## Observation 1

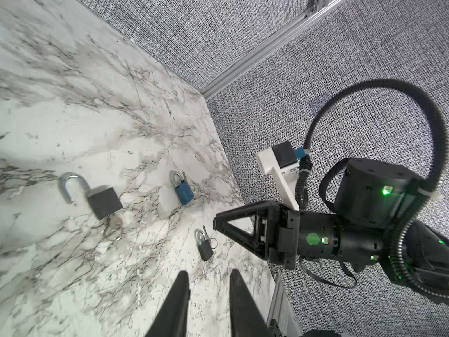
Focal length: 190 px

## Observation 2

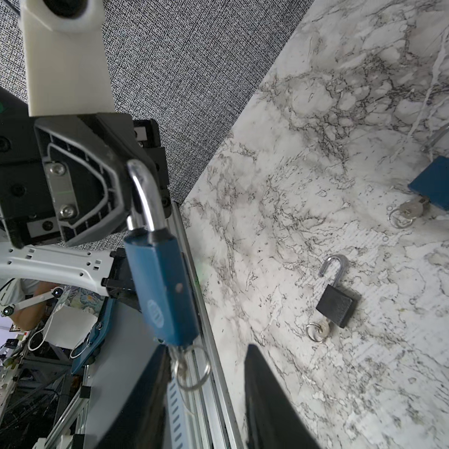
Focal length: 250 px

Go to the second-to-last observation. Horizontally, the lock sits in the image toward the left.
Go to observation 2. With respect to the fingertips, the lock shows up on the right side of the frame.
